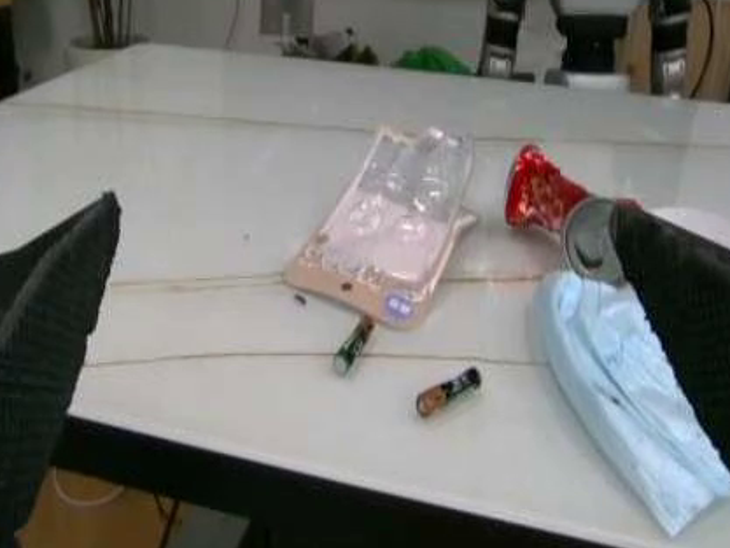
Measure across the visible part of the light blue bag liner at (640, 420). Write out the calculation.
Actual size: about 14.2 cm
Edges: (562, 273), (693, 519)
Size in the image = sqrt((693 - 562)^2 + (519 - 273)^2) = 279 px
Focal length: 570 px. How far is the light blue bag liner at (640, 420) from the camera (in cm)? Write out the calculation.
Depth = focal length * actual size / size in the image = 570 * 14.2 / 279 = 29.0 cm
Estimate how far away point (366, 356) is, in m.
0.34
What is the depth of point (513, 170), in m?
0.46
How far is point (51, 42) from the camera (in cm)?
295.6
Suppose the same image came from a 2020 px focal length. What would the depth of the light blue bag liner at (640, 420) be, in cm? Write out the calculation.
Depth = focal length * actual size / size in the image = 2020 * 14.2 / 279 = 102.8 cm
